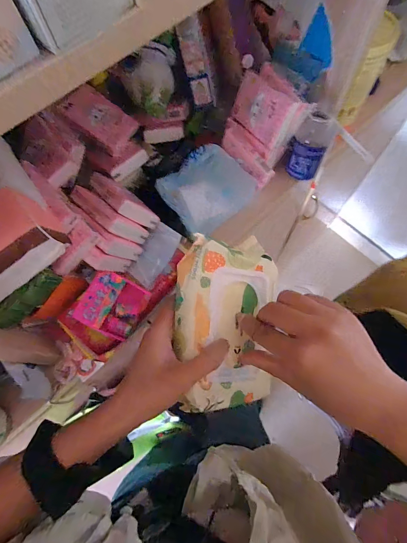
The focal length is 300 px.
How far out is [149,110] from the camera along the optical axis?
0.48 metres

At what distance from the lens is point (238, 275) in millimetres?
259

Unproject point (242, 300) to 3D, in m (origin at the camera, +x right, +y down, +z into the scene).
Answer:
(0.035, 0.026, 0.261)

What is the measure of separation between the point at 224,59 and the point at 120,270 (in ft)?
1.26

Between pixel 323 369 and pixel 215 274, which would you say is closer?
pixel 323 369

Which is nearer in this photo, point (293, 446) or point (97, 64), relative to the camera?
point (97, 64)

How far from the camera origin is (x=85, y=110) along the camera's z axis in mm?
453

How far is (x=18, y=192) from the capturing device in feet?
0.96

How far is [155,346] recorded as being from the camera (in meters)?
0.24

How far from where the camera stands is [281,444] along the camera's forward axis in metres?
1.12

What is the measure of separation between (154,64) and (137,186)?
185 millimetres

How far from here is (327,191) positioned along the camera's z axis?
1.19 metres

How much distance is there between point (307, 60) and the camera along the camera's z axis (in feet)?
1.44

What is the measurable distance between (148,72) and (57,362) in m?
0.46

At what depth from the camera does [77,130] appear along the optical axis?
446 millimetres

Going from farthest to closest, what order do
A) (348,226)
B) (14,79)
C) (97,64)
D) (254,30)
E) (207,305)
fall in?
(348,226), (254,30), (207,305), (97,64), (14,79)

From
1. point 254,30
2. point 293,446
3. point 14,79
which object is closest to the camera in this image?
point 14,79

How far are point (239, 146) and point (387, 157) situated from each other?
1.00m

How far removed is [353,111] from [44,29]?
51.0cm

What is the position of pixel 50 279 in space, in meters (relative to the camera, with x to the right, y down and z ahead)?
(-0.187, 0.010, 0.362)

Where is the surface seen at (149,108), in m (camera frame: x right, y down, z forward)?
(-0.086, -0.262, 0.476)

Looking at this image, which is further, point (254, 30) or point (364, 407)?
point (254, 30)

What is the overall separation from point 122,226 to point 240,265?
0.663ft
